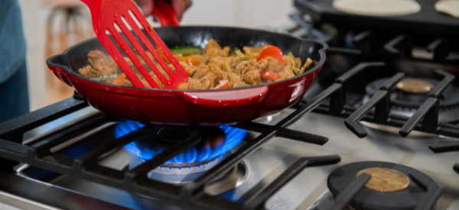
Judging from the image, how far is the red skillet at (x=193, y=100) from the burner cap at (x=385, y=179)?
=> They're about 20 cm apart.
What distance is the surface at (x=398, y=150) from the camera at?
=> Close to 74 cm.
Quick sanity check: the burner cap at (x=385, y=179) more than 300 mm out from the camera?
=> Yes.
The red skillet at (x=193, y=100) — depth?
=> Looks like 60 cm.
